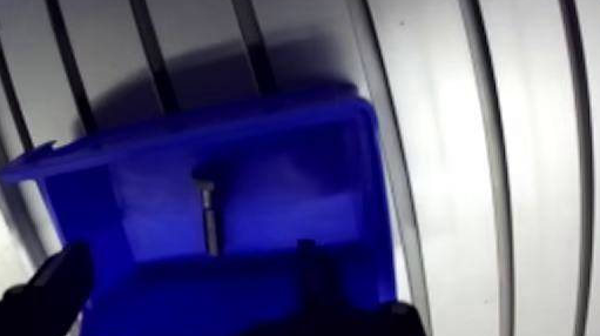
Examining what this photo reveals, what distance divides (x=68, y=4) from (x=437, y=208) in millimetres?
217

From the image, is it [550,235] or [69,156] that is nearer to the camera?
[69,156]

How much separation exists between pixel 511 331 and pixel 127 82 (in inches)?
10.19

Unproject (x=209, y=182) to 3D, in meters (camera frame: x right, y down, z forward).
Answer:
(-0.043, 0.007, 0.210)

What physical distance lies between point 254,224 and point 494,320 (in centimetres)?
14.7

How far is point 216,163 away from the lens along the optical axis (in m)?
0.22

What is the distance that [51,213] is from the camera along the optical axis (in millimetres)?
202

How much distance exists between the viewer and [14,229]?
24.1cm

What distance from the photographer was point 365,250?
0.720 ft

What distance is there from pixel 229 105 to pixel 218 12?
0.04m

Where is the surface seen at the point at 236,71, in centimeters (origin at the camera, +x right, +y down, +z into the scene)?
(-2.9, -4.6, 20.7)

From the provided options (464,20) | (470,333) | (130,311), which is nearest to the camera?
(464,20)

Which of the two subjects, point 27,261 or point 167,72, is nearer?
point 167,72

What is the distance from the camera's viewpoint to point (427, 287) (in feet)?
0.75

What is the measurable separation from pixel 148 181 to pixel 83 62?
0.07m

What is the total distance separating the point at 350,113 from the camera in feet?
0.43

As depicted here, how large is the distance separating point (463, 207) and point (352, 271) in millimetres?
63

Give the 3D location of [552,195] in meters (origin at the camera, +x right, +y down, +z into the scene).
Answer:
(0.129, 0.012, 0.204)

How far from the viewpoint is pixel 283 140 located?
0.21 meters

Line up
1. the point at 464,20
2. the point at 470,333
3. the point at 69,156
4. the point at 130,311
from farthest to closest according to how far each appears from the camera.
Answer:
the point at 470,333, the point at 130,311, the point at 464,20, the point at 69,156

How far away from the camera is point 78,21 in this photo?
0.21 metres

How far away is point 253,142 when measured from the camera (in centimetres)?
21.4
